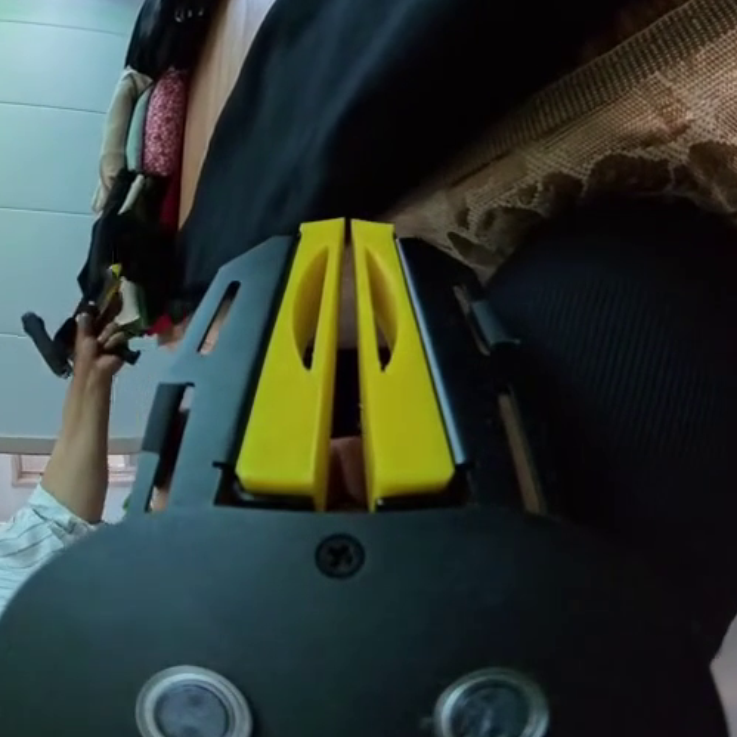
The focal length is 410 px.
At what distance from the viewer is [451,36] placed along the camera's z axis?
0.133m

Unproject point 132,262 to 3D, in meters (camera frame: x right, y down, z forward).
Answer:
(-0.677, -0.267, 1.029)

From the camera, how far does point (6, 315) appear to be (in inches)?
64.45

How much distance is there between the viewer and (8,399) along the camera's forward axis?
165.5cm

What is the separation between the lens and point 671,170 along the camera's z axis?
140 millimetres

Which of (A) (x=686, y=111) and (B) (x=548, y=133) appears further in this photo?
(B) (x=548, y=133)

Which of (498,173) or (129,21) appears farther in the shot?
(129,21)

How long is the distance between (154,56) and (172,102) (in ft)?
0.562

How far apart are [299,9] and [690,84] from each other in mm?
363

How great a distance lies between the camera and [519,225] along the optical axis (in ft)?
0.684

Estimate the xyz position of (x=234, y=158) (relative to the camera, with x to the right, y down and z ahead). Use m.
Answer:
(-0.180, -0.268, 0.471)

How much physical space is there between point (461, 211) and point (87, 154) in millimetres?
2541

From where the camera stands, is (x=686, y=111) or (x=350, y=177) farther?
(x=350, y=177)

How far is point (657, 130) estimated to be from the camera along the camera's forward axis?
12.6 cm

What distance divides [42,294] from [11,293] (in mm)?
176

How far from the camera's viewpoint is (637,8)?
9.6 centimetres

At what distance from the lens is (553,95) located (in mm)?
140

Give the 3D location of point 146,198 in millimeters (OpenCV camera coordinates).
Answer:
(-690, -485, 1073)

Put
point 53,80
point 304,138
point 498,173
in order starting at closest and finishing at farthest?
point 498,173, point 304,138, point 53,80

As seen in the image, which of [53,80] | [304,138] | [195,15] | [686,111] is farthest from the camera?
[53,80]

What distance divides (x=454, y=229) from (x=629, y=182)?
10.8 centimetres

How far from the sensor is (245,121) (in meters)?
0.418

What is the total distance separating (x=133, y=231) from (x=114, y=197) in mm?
145
